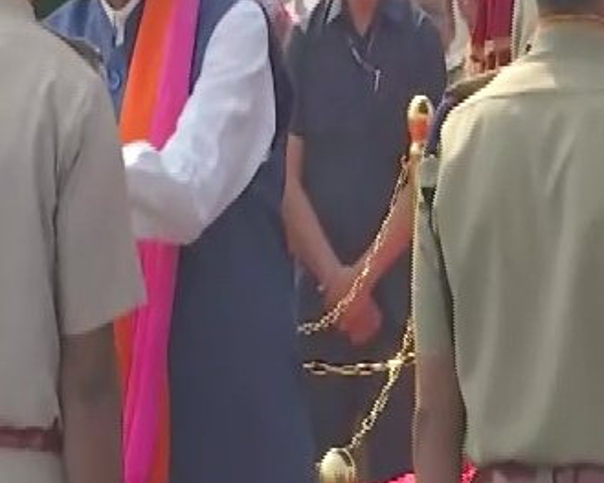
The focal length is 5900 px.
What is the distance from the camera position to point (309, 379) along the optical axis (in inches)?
613

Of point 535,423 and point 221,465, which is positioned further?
point 221,465

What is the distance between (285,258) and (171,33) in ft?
1.54

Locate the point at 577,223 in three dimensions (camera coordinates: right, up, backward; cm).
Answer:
(33, 2, -708)

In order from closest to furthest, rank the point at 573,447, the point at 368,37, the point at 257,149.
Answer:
the point at 573,447 → the point at 257,149 → the point at 368,37

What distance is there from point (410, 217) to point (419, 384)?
7.63 metres

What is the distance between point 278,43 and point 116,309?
5.16 feet

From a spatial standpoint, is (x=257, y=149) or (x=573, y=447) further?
(x=257, y=149)

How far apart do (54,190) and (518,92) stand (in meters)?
0.70

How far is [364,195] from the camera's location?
15.9 metres

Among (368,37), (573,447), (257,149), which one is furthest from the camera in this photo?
(368,37)

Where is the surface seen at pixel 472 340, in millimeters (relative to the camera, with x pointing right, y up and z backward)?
(211, -123, -7305)

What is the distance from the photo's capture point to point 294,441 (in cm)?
892

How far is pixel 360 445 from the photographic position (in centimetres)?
1566

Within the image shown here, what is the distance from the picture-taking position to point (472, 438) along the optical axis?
23.9ft

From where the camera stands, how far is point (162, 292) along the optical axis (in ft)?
28.7

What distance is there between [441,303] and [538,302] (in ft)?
0.89

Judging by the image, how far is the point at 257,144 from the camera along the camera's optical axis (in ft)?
28.6

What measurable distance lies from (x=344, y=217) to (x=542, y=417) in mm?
8856

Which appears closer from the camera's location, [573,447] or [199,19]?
[573,447]

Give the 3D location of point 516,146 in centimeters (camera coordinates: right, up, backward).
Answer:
(26, 12, -720)

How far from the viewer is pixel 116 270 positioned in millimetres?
7655

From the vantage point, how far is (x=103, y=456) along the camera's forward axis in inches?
298
